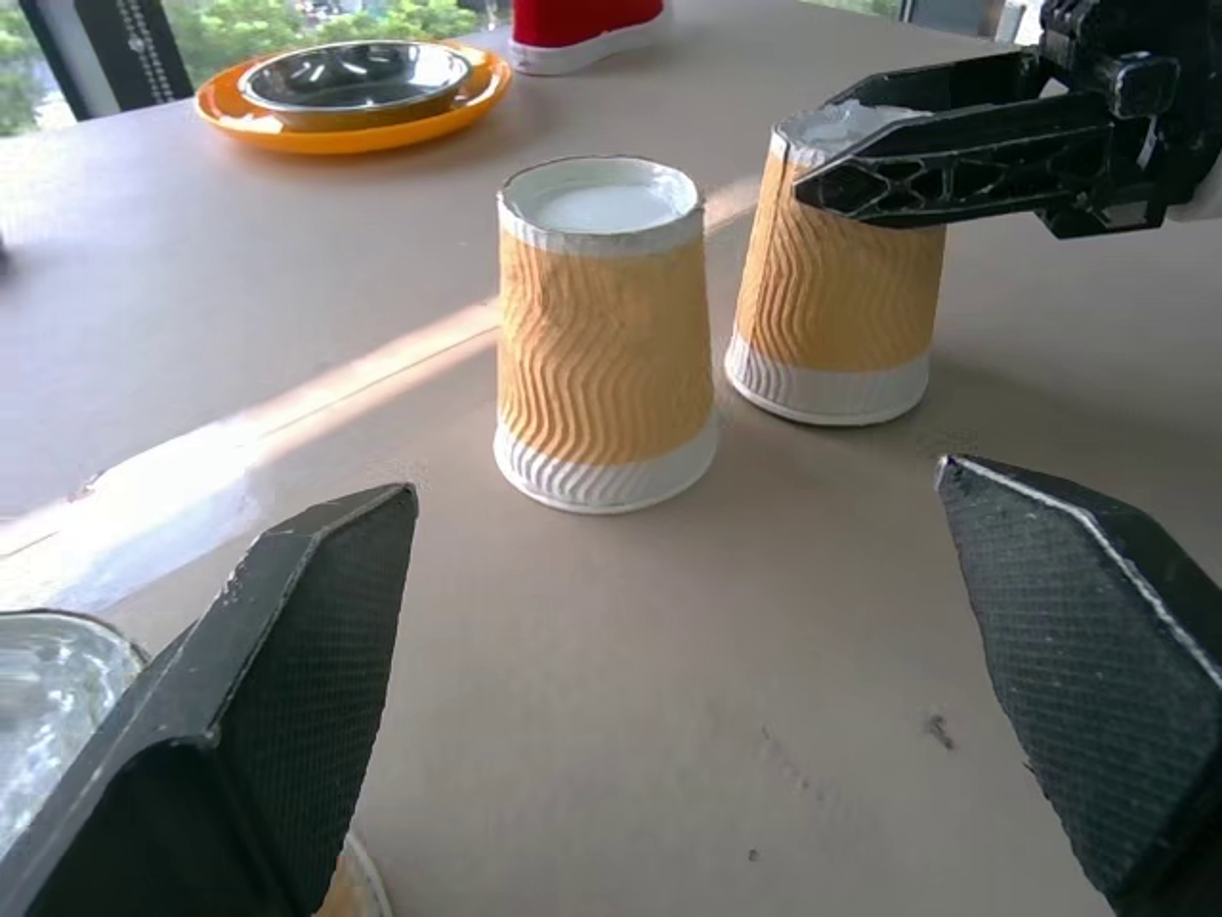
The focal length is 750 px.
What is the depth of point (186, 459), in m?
0.261
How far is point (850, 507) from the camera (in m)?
0.242
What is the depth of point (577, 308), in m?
0.205
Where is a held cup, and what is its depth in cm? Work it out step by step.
Location: (833, 287)
Edges: (745, 262), (936, 298)
Span in pixels = √((936 - 745)² + (298 - 262)²) = 194 px
Physical span ≈ 6.6 cm
Depth = focal length · physical span / span in pixels = 750 · 6.6 / 194 = 25.5 cm
